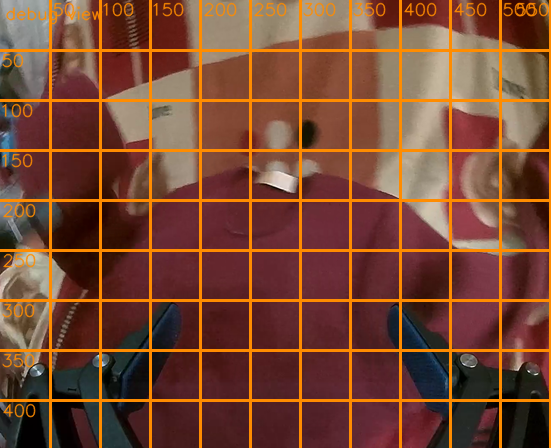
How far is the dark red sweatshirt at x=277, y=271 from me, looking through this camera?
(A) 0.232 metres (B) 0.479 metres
A
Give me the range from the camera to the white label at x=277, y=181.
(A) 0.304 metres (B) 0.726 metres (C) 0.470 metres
A
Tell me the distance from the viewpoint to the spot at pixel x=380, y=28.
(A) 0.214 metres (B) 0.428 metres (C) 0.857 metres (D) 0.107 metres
A
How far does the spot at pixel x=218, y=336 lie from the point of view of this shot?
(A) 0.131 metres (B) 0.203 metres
B
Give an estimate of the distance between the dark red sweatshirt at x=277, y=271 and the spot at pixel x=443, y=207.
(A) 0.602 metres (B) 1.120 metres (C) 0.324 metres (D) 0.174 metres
D
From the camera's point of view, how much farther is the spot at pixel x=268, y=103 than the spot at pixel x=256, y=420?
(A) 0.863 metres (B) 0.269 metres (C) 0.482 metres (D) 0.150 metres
D
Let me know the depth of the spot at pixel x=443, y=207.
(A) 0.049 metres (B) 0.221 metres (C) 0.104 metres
B
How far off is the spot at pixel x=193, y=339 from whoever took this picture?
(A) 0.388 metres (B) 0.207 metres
B
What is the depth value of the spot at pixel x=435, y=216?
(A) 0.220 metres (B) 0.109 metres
A
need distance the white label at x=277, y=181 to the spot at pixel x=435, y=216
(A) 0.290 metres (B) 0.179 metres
B
